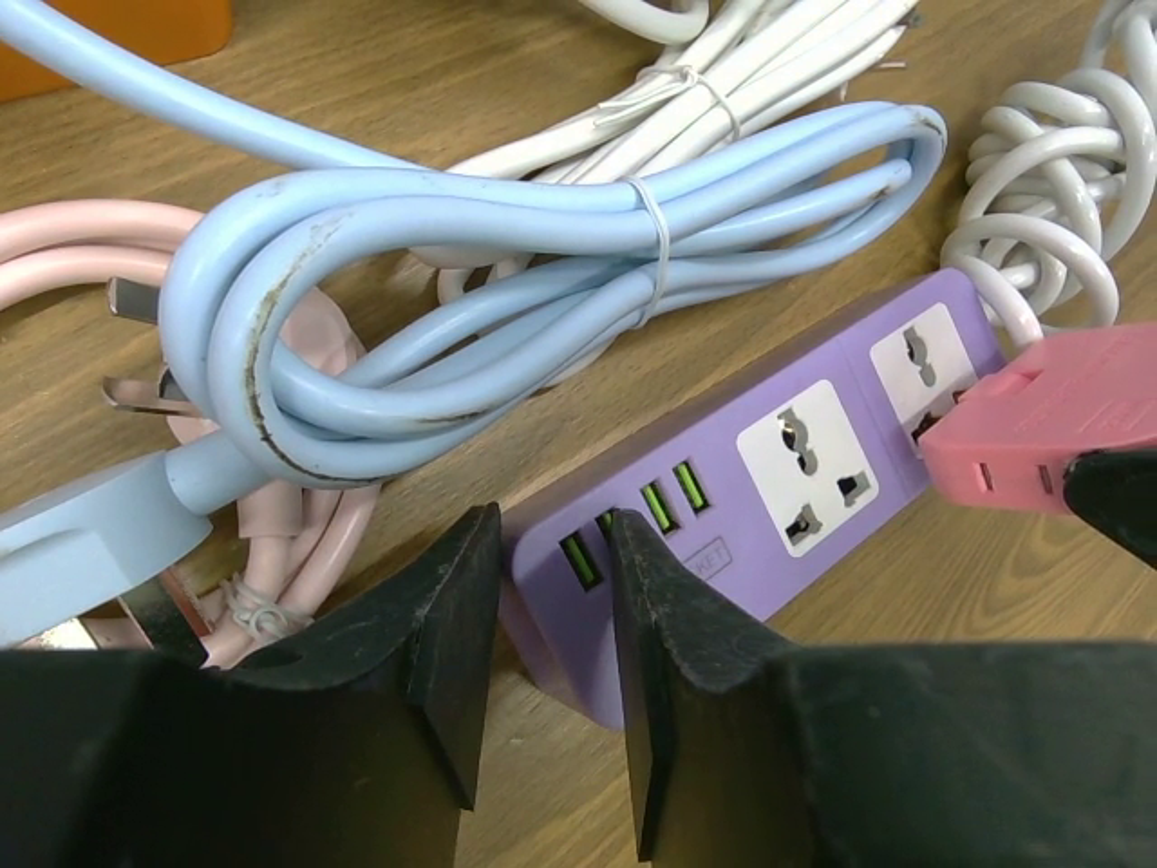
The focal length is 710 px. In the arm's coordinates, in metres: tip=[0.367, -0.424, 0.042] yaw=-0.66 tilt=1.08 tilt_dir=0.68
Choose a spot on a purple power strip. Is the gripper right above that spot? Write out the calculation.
Purple power strip: at (555, 615)
Where the gripper would land: (555, 521)
Error right in the picture ~ -0.002 m
Error up in the picture ~ -0.019 m
Picture right, in the arm's axes = (cos(yaw), sin(yaw)) = (cos(-0.66), sin(-0.66)) = (0.790, -0.613)
Picture up, in the arm's axes = (-sin(yaw), cos(yaw)) = (0.613, 0.790)
Move = error right * picture right + error up * picture up = -0.002 * (0.790, -0.613) + (-0.019) * (0.613, 0.790) = (-0.013, -0.014) m
New position = tip + move = (0.367, -0.424) + (-0.013, -0.014) = (0.354, -0.438) m
Distance to move = sqrt((-0.013)**2 + (-0.014)**2) = 0.019 m
Lined up (within 0.02 m)? 0.019 < 0.02, so yes
